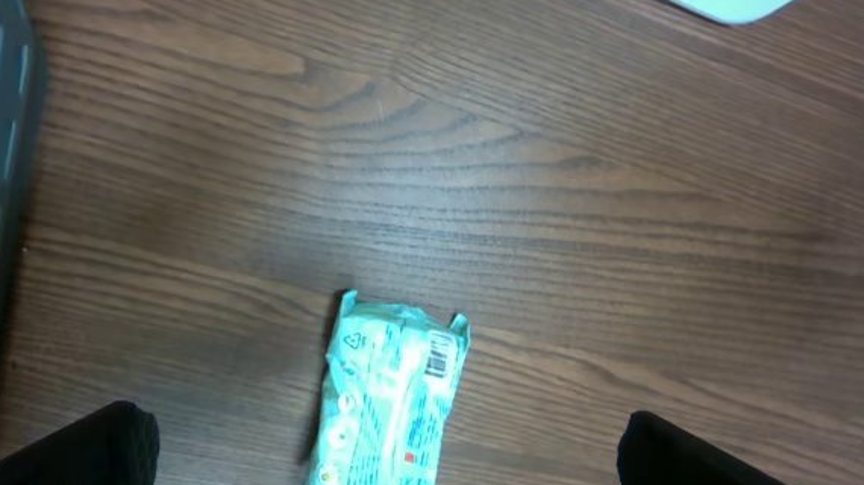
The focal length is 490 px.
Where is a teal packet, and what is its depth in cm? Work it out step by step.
Pixel: (397, 353)
Opposite edges: (322, 402), (443, 430)
Size in pixels = √((443 - 322)² + (430 - 402)²) = 124 px
Real size ≈ 6.8 cm
Depth = focal length · real size / size in pixels = 490 · 6.8 / 124 = 26.9 cm
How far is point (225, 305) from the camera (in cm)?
27.3
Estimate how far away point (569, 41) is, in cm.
29.6
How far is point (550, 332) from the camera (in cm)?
30.8
